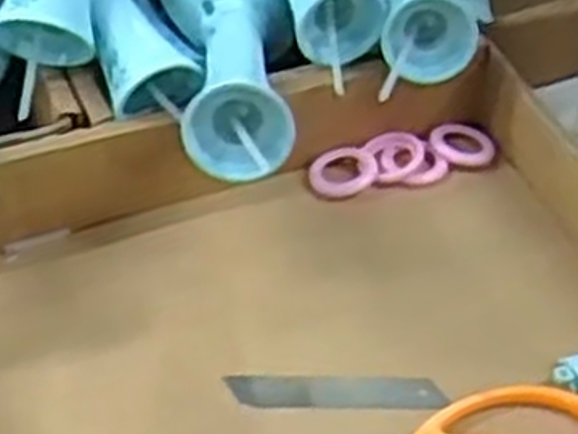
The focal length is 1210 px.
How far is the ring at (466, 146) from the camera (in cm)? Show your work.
Edges: (427, 140), (496, 152)
Physical span: about 4.0 cm
Span in pixels = sqrt((496 - 427)^2 + (152 - 140)^2) = 70 px
Distance from the camera = focal length * physical span / span in pixels = 1210 * 4.0 / 70 = 69.1 cm
